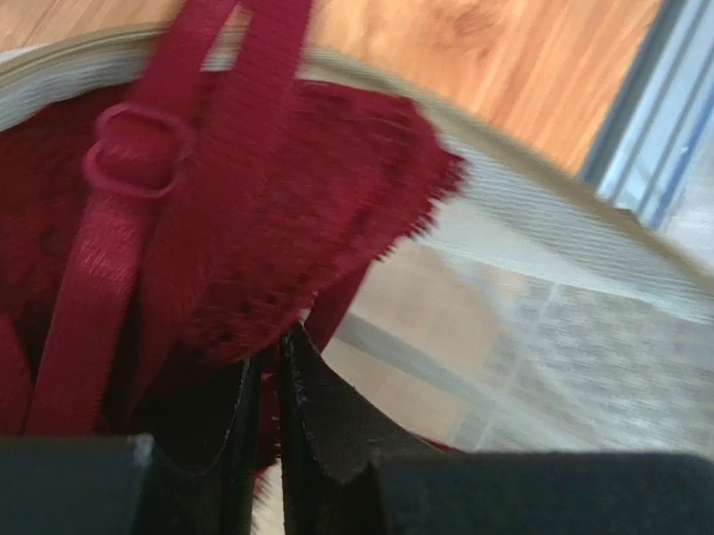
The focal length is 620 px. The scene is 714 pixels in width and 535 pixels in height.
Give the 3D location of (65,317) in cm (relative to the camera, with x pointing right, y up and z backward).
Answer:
(-4.2, -0.7, -8.4)

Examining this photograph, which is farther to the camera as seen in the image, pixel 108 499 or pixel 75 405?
pixel 75 405

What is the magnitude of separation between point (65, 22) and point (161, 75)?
0.337 feet

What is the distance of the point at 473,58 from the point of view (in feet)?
0.898

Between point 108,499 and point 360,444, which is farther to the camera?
point 360,444

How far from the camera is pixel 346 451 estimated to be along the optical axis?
74 millimetres

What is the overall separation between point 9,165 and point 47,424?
1.81 inches

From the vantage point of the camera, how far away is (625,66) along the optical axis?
0.351 m

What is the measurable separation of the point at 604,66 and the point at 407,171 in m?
0.279

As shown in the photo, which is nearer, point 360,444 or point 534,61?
point 360,444

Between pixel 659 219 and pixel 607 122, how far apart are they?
0.086 m

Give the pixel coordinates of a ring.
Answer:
(133, 175)

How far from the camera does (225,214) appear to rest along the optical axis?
8.8 cm

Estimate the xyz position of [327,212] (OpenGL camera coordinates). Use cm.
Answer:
(-0.5, 0.9, -9.9)

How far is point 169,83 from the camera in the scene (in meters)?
0.089

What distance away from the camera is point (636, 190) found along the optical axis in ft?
1.246

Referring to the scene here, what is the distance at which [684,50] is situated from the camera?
0.384 m

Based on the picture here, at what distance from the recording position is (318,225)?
0.099 meters
